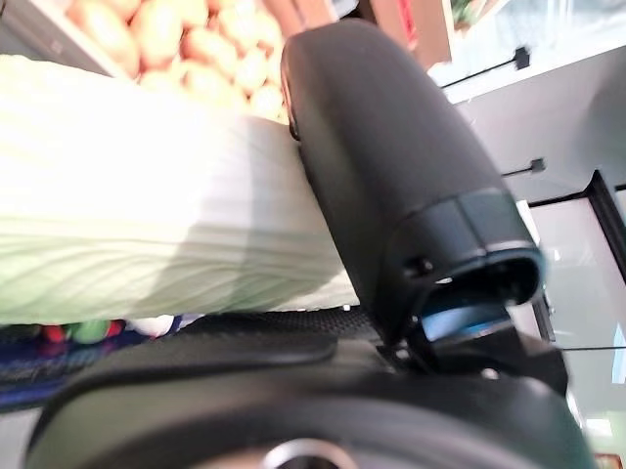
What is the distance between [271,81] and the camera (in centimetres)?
46.2

